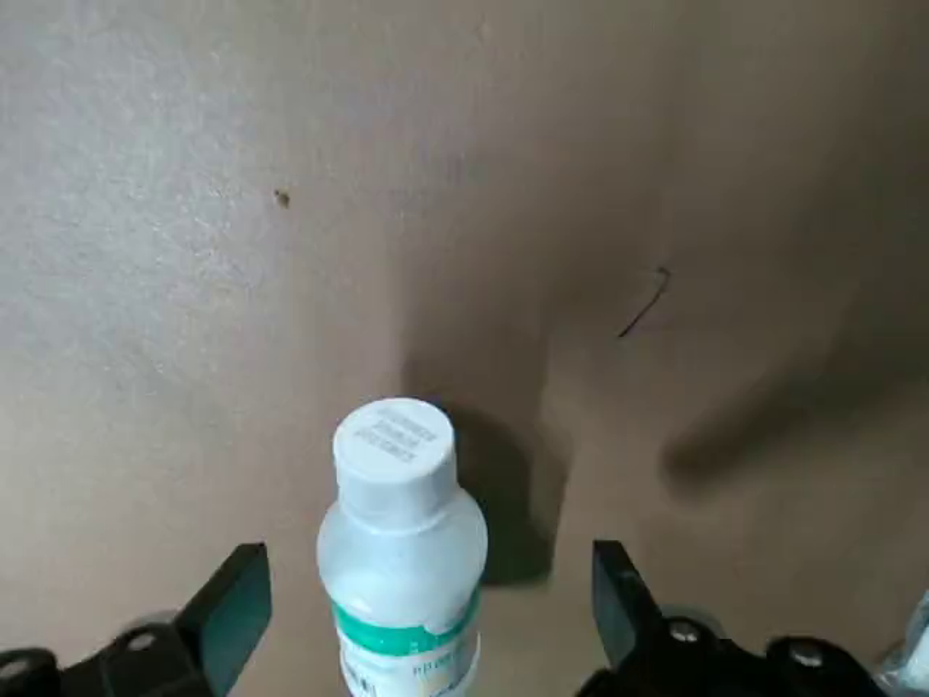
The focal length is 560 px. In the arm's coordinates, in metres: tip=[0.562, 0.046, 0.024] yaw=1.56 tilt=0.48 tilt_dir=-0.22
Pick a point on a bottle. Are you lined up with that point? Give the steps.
Bottle: pixel (399, 568)
Spot straight below the gripper: (435, 547)
Error right in the image ≈ -0.005 m
Error up in the image ≈ 0.014 m (measured in the arm's xy plane; from this camera angle, the point appears below the landing spot)
Image right, in the arm's axes = (cos(yaw), sin(yaw)) = (cos(1.56), sin(1.56)) = (0.011, 1.000)
Image up, in the arm's axes = (-sin(yaw), cos(yaw)) = (-1.000, 0.011)
Move = error right × image right + error up × image up = -0.005 × (0.011, 1.000) + 0.014 × (-1.000, 0.011) = (-0.014, -0.005) m
Target = tip + move = (0.562, 0.046) + (-0.014, -0.005) = (0.548, 0.041) m
Length of the move = √((-0.014)² + (-0.005)²) = 0.015 m
Lined up (within 0.02 m)? 0.015 < 0.02, so yes
